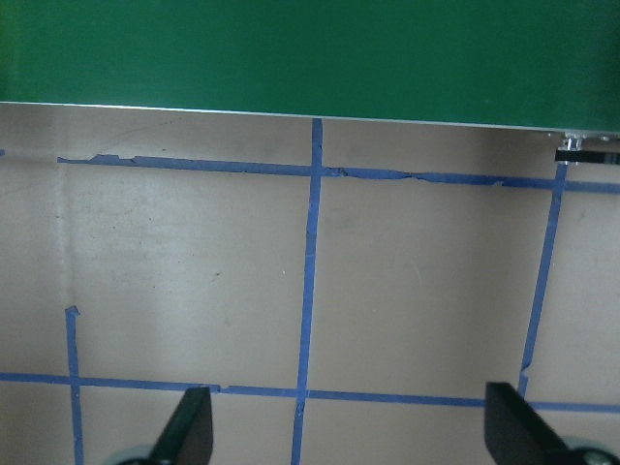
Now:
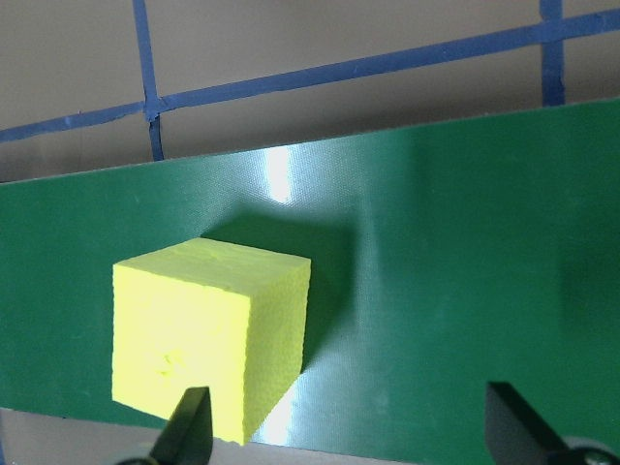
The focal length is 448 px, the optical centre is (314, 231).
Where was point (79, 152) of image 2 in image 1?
out of view
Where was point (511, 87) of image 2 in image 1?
out of view
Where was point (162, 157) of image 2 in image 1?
out of view
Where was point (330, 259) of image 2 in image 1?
out of view
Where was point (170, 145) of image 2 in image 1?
out of view
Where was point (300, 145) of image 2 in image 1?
out of view
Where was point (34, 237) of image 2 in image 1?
out of view
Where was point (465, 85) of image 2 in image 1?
out of view
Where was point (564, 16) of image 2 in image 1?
out of view
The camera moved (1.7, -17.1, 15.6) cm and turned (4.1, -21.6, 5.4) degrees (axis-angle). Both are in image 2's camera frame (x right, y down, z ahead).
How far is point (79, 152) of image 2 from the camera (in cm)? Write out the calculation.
Match in image 1: out of view, so can't triangulate
Depth ≈ 33.3 cm
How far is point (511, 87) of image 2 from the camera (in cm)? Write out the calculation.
Match in image 1: out of view, so can't triangulate
Depth ≈ 22.8 cm
